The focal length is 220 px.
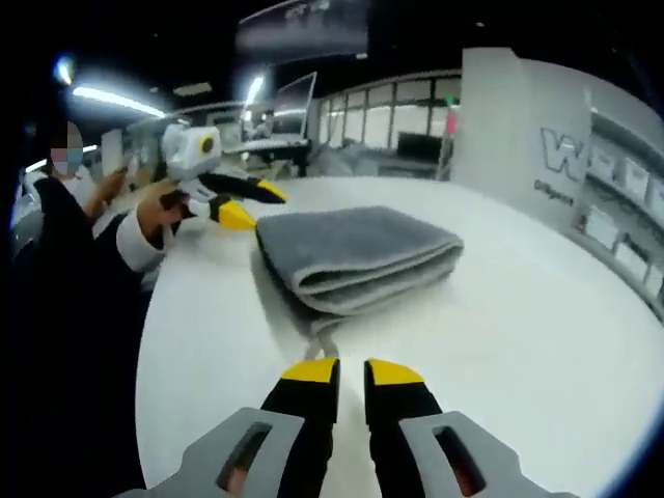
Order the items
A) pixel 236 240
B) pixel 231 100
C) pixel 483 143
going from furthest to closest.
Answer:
pixel 231 100 → pixel 483 143 → pixel 236 240

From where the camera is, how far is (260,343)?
0.508 ft

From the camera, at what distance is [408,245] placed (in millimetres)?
197

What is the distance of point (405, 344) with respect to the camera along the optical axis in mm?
168

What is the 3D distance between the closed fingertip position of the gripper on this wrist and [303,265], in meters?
0.067

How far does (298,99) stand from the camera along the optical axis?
0.596m

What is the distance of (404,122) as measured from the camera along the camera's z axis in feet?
11.825

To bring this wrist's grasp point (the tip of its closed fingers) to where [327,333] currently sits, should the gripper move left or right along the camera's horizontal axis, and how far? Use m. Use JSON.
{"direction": "left", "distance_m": 0.027}

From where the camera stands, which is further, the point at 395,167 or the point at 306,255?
the point at 395,167

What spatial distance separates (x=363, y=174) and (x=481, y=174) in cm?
156.1

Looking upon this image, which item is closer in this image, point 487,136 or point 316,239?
point 316,239

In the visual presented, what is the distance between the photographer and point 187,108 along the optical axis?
10.595 ft

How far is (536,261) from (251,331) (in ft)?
1.670

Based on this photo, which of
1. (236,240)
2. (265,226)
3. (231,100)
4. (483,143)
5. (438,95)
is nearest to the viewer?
(265,226)

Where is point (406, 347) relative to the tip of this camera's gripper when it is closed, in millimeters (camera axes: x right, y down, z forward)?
(38, 17, 39)

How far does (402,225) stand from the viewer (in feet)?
0.793

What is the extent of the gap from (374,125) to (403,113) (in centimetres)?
80.3

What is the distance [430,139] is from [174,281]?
3.736 metres

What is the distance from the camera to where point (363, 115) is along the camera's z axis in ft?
14.002

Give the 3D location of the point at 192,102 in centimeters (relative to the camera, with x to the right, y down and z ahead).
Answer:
(-359.3, -364.5, 319.2)

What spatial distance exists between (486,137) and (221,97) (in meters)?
5.319

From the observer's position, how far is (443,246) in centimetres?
20.2

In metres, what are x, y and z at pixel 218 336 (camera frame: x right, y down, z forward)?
(-0.105, 0.064, 0.151)

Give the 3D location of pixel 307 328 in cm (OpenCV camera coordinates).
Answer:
(-3.2, 5.8, 17.5)

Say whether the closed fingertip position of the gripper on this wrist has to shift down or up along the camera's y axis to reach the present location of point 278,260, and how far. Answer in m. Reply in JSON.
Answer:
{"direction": "up", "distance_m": 0.053}

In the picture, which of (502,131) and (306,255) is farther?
(502,131)

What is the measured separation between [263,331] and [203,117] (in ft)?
13.144
